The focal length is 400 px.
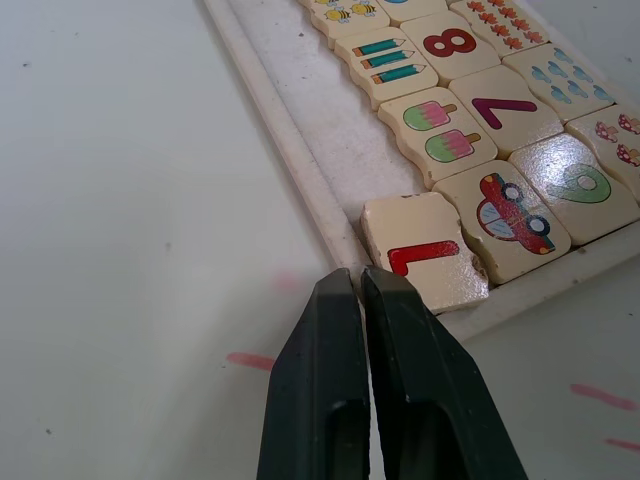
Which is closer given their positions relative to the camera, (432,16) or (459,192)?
(459,192)

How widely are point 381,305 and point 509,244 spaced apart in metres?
0.055

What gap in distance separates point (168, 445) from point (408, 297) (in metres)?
0.066

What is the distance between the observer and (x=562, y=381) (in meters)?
0.101

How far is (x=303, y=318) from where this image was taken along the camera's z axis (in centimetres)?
8.0

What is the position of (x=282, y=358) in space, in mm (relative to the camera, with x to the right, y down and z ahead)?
(-7, 22, 71)

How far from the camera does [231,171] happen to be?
12.7 cm

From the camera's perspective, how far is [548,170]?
4.93 inches

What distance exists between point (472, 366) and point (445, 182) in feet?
0.224

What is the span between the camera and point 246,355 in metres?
0.102

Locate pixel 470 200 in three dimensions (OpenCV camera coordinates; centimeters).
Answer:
(4.5, -1.1, 11.8)

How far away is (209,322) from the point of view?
105 mm

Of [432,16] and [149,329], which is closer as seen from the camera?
[149,329]

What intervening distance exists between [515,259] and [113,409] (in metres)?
0.112

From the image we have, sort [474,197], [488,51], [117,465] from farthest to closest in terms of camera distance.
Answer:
[488,51] → [474,197] → [117,465]

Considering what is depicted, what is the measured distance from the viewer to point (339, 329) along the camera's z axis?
0.074 m

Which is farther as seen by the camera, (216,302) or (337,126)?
(337,126)

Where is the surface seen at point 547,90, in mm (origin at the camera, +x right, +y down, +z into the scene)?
(83, -54, 143)

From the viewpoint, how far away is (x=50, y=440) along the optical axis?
0.299ft

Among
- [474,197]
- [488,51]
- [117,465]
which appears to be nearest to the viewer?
[117,465]

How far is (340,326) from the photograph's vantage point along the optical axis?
7.5 centimetres

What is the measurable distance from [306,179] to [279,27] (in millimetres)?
76
